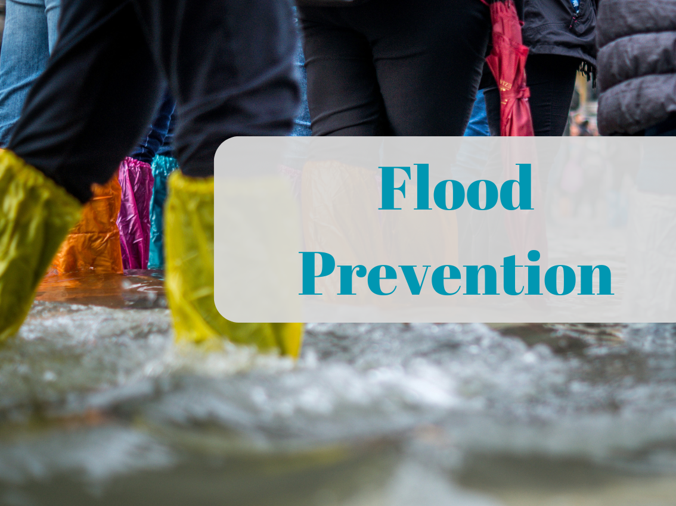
What's the length of the vector from the yellow plastic boot cover located at (202, 275) to the orange plastic boot cover located at (95, 236)? Answer in m.

1.53

